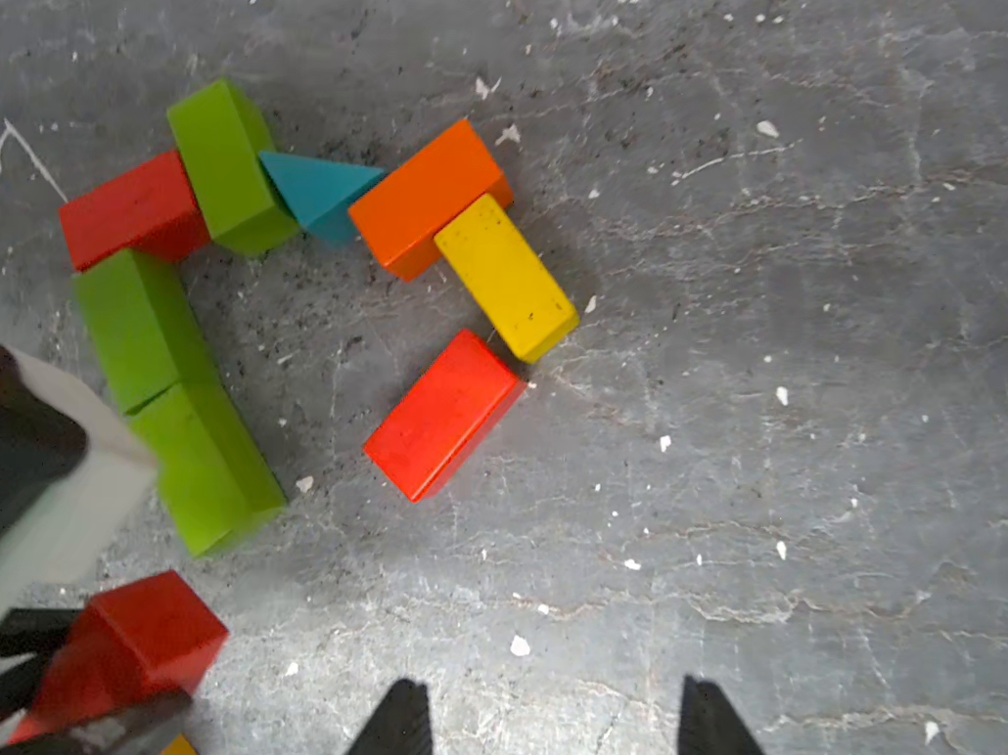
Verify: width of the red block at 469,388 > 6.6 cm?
no

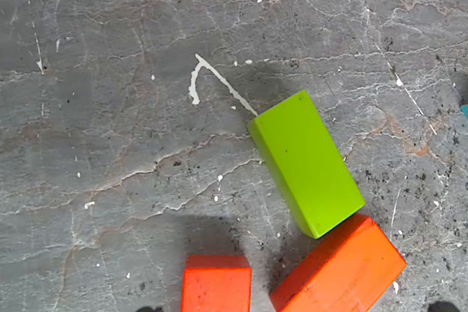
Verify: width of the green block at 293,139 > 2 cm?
yes

